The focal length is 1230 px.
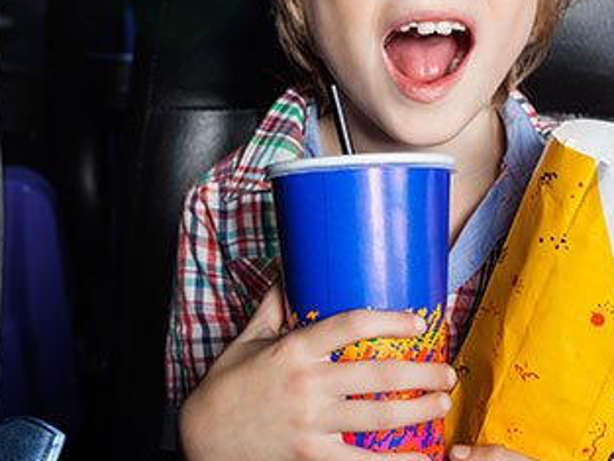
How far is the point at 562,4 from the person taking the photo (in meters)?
1.20

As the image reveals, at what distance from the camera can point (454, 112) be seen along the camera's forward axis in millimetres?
1035

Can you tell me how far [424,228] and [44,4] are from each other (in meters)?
1.55

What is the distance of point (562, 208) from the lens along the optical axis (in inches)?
32.5

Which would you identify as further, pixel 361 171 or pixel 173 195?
pixel 173 195

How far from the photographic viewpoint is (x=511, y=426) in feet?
2.87

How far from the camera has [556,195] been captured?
0.83 metres

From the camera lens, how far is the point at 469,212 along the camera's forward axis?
116cm

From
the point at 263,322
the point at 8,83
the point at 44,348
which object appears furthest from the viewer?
the point at 8,83

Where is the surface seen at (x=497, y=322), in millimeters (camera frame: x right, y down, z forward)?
(133, 65, 877)

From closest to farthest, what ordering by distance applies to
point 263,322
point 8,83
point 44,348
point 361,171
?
1. point 361,171
2. point 263,322
3. point 44,348
4. point 8,83

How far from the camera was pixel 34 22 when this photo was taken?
224 cm

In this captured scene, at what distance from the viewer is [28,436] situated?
44.1 inches

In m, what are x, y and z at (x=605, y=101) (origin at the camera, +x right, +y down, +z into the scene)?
(0.31, -0.13, 1.30)

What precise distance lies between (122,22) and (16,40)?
0.73 ft

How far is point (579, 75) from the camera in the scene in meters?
1.30

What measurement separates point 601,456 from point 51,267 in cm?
105

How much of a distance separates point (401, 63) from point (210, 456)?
0.38 metres

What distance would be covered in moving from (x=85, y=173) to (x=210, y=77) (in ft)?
2.75

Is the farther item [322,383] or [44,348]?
[44,348]

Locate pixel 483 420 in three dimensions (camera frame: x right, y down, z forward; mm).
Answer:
(125, 135, 883)

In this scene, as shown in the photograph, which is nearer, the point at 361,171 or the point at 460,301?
the point at 361,171

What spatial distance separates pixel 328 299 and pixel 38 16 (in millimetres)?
1546
